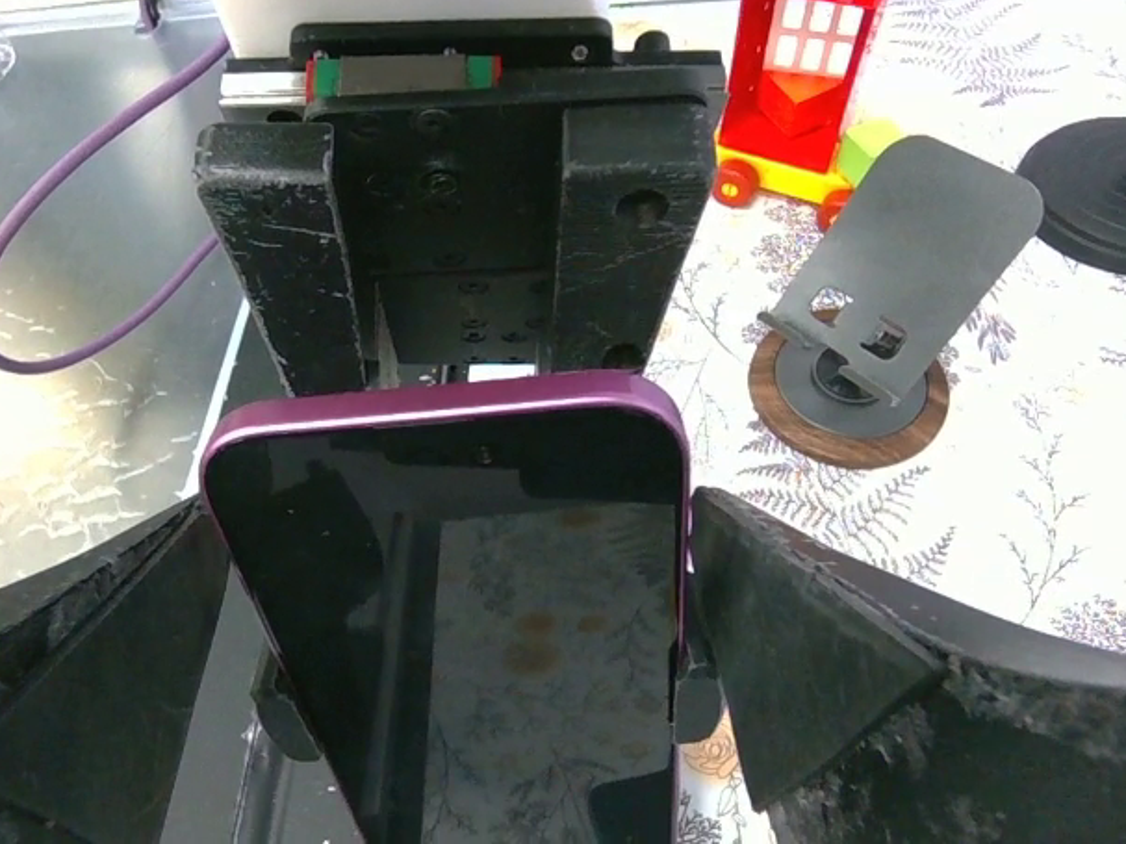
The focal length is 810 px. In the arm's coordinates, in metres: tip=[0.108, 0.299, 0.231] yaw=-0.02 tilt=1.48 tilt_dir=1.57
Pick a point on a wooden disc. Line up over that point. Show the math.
Wooden disc: pixel (817, 444)
Going straight down, the gripper lands at: (541, 753)
Error right in the image ≈ 0.140 m
Error up in the image ≈ 0.136 m
Image right, in the arm's axes = (cos(yaw), sin(yaw)) = (cos(-0.02), sin(-0.02)) = (1.000, -0.020)
Image up, in the arm's axes = (-sin(yaw), cos(yaw)) = (0.020, 1.000)
Move = error right × image right + error up × image up = 0.140 × (1.000, -0.020) + 0.136 × (0.020, 1.000) = (0.143, 0.133) m
Target = tip + move = (0.108, 0.299) + (0.143, 0.133) = (0.251, 0.432) m
Distance to move = √(0.143² + 0.133²) = 0.195 m
Already lined up (within 0.02 m)? 0.195 ≥ 0.02, so no
